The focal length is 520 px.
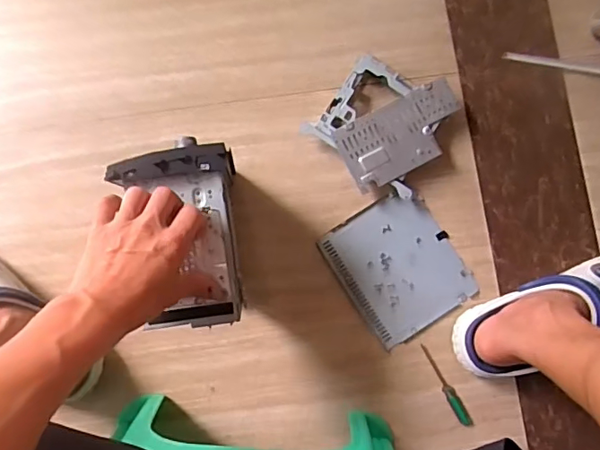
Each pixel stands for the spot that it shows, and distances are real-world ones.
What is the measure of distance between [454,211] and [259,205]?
262 mm

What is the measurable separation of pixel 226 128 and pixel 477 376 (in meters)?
0.466

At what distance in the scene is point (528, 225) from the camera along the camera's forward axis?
68.9cm

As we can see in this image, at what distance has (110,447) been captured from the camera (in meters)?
0.446

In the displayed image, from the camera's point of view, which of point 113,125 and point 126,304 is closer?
point 126,304

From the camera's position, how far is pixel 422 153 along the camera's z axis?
0.666m

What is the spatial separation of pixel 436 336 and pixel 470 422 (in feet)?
0.381

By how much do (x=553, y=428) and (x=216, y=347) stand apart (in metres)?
0.446

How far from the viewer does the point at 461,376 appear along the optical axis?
67.5cm

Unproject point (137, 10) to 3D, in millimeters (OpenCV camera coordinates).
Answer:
(-225, -297, 717)

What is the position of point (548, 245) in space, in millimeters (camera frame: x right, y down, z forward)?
(327, 27, 683)

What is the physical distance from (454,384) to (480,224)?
212 mm

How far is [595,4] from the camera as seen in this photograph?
2.211 feet

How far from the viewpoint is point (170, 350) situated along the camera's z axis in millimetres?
673

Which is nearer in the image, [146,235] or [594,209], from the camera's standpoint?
[146,235]

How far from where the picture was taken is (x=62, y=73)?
0.716 metres

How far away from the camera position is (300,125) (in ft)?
2.296

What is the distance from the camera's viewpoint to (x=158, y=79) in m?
0.715

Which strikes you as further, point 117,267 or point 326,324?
point 326,324

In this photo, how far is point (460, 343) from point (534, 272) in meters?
0.140

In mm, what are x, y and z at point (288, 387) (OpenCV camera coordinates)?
(-15, 213, 679)
